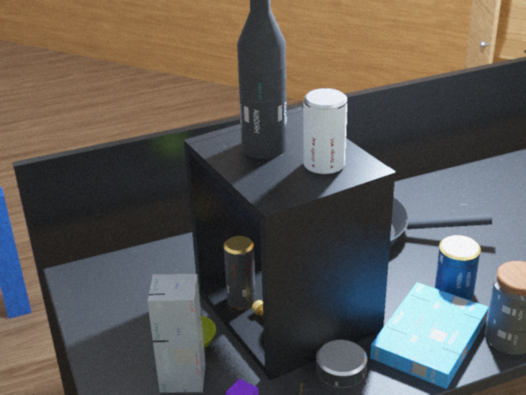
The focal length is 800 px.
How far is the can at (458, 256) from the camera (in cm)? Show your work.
Real span ≈ 10.8 cm
Edge pixels: (453, 294), (461, 236)
Apparent span = √((461 - 453)² + (294 - 236)²) = 59 px
Depth = focal length · real span / apparent span = 800 · 10.8 / 59 = 146.4 cm
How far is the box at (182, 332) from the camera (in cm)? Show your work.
Real span ≈ 7.8 cm
Edge pixels: (152, 335), (201, 331)
Apparent span = √((201 - 152)² + (335 - 331)²) = 49 px
Depth = focal length · real span / apparent span = 800 · 7.8 / 49 = 127.3 cm
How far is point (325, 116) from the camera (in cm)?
120.3
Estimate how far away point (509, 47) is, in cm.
313.9
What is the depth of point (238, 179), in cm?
125.7
